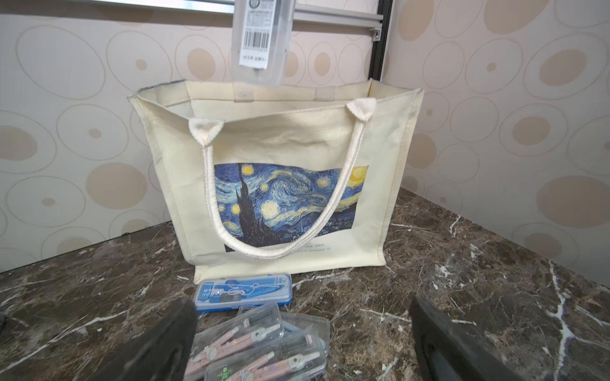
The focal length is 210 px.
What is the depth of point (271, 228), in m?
0.351
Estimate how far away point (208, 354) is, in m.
0.266
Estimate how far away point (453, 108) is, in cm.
57.3
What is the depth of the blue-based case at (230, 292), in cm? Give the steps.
Real size: about 15.6 cm
Edges: (194, 296), (291, 288)
Size in pixels = sqrt((291 - 194)^2 + (296 - 288)^2) = 97 px
Depth = focal length * real size / size in pixels = 210 * 15.6 / 97 = 33.8 cm
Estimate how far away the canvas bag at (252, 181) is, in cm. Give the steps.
Real size: about 34.6 cm
Edges: (159, 181), (400, 181)
Size in pixels = 400 - 159 = 241 px
Depth = focal length * real size / size in pixels = 210 * 34.6 / 241 = 30.1 cm
